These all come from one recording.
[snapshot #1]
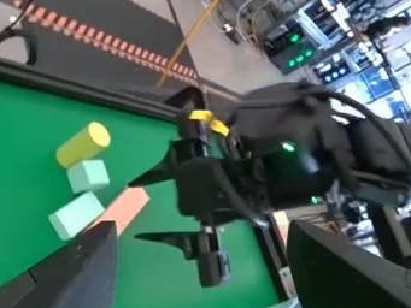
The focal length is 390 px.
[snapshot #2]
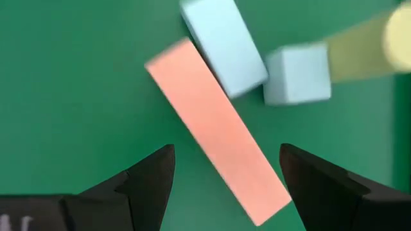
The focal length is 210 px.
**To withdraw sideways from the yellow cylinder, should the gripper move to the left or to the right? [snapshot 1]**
Right

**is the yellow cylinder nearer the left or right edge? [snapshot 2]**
Right

